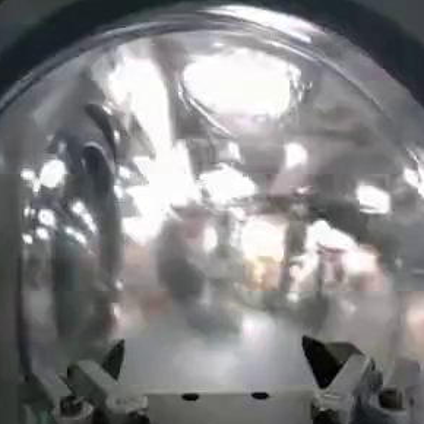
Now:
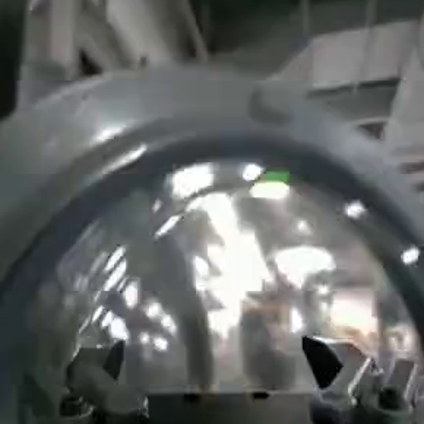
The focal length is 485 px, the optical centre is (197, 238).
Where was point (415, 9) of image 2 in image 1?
out of view
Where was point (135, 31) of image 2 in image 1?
out of view
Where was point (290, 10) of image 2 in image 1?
out of view
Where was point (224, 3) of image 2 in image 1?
out of view
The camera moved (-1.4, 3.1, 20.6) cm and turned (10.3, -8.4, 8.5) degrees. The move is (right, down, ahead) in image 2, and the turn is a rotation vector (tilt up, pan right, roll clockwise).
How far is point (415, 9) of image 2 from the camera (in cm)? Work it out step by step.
Same point in image 1: out of view, so can't triangulate
Depth ≈ 495.4 cm
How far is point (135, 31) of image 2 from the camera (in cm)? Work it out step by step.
Same point in image 1: out of view, so can't triangulate
Depth ≈ 366.8 cm
